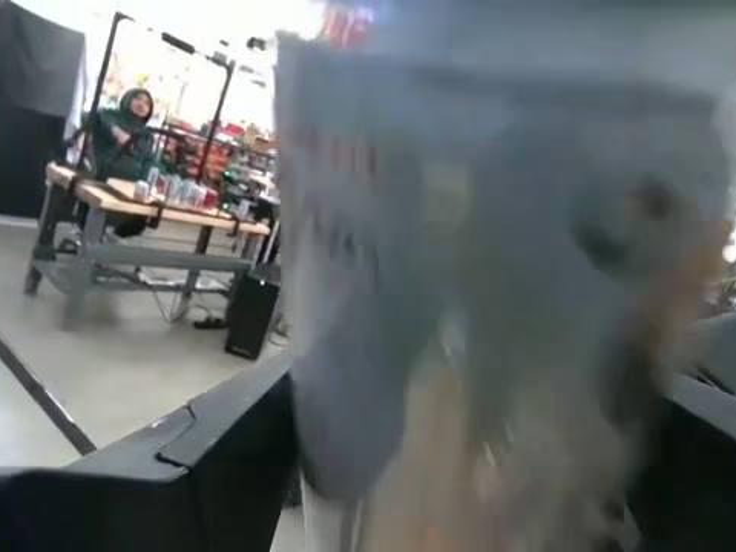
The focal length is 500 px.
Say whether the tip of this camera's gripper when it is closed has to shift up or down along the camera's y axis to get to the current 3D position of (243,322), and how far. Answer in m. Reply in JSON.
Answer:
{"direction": "down", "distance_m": 0.308}

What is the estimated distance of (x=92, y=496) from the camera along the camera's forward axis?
4.4 centimetres

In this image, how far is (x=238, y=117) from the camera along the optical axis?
413.1 cm

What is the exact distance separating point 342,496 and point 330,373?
0.021 m

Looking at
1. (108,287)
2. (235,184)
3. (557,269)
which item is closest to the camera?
(557,269)

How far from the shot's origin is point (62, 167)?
332.2 centimetres

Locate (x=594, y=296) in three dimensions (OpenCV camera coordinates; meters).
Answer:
(0.029, 0.003, 0.062)

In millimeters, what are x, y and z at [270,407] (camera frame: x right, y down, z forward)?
(-16, 21, 82)

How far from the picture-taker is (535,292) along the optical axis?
0.061 metres

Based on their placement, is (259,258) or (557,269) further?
(259,258)

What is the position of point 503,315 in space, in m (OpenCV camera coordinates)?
(0.017, 0.005, 0.062)

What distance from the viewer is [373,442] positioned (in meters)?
0.073

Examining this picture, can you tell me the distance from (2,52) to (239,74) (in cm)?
160.5

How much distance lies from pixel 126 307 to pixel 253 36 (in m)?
2.387

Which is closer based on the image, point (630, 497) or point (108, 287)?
point (630, 497)

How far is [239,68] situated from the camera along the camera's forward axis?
4059mm

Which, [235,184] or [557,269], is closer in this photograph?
[557,269]

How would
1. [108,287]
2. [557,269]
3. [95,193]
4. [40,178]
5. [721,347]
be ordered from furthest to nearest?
[40,178], [108,287], [95,193], [721,347], [557,269]

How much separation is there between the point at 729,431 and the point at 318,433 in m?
0.059

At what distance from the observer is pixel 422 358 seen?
0.066m

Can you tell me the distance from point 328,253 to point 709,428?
0.058 m

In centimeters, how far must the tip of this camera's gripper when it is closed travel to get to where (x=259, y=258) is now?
394.1

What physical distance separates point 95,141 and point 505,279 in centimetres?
401.3

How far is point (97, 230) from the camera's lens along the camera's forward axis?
3143mm

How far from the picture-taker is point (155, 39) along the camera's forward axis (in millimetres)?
3569

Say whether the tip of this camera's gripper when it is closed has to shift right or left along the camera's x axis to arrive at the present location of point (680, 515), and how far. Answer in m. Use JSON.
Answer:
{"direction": "right", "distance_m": 0.029}

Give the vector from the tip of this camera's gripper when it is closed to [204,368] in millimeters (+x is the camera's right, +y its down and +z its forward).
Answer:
(-1035, 563, 3084)
